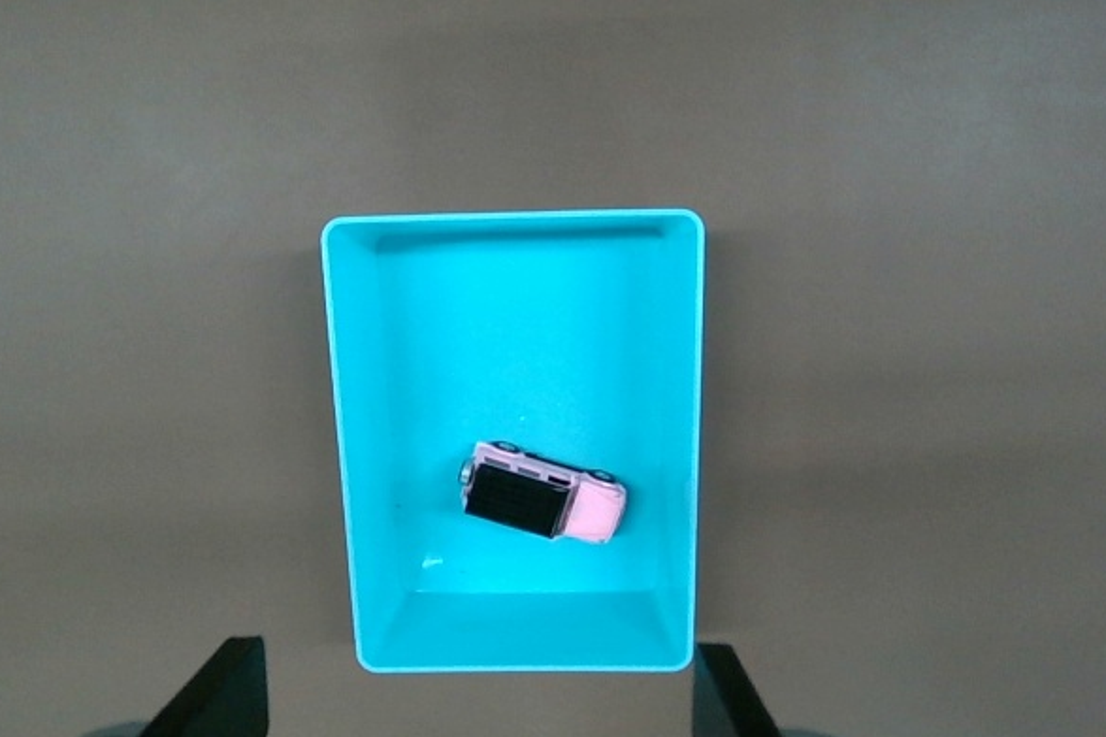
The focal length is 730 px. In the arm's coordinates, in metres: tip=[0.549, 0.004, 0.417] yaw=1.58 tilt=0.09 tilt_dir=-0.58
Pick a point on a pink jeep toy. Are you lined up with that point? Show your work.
Pink jeep toy: pixel (519, 489)
Spot straight below the gripper: (539, 373)
Error right in the image ≈ -0.015 m
Error up in the image ≈ -0.082 m
Image right, in the arm's axes = (cos(yaw), sin(yaw)) = (cos(1.58), sin(1.58)) = (-0.009, 1.000)
Image up, in the arm's axes = (-sin(yaw), cos(yaw)) = (-1.000, -0.009)
Move = error right × image right + error up × image up = -0.015 × (-0.009, 1.000) + (-0.082) × (-1.000, -0.009) = (0.082, -0.014) m
Goal = tip + move = (0.549, 0.004) + (0.082, -0.014) = (0.631, -0.010) m
Distance to move = √(0.082² + (-0.014)²) = 0.083 m
Lined up (within 0.02 m)? 0.083 ≥ 0.02, so no
